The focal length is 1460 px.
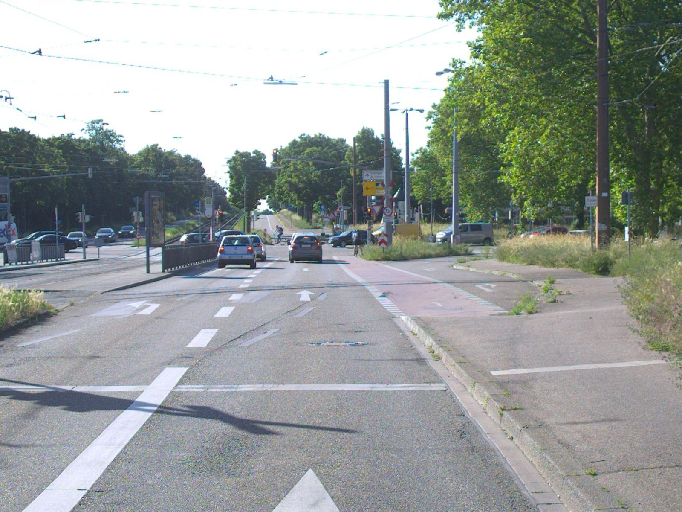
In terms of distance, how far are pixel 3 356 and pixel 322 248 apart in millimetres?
58709

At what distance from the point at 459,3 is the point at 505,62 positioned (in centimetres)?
613

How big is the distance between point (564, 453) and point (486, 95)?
150ft

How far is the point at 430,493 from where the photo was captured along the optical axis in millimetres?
8457

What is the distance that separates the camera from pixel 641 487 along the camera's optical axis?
7865 millimetres

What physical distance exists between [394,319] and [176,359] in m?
7.29

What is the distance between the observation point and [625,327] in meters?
18.8

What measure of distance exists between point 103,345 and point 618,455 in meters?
11.2

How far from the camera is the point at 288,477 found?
889 cm

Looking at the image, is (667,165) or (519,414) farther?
(667,165)

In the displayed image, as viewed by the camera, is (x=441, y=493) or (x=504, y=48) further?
(x=504, y=48)

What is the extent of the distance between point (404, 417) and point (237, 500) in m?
3.69

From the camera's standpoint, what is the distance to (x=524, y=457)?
382 inches

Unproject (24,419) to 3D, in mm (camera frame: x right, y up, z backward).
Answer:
(-2498, -1282, -11513)

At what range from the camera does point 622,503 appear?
7.54 metres

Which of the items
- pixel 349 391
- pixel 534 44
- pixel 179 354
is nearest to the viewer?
pixel 349 391

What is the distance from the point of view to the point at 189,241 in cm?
5723

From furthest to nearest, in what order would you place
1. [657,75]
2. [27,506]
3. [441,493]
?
[657,75] > [441,493] > [27,506]

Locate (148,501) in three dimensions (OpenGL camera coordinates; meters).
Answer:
(-1.07, -1.36, -8.12)

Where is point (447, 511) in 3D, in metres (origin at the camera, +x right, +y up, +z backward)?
(0.57, -1.36, -7.85)

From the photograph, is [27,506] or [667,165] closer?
[27,506]

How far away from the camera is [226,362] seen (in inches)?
643

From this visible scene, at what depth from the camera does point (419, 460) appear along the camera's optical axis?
9693 mm
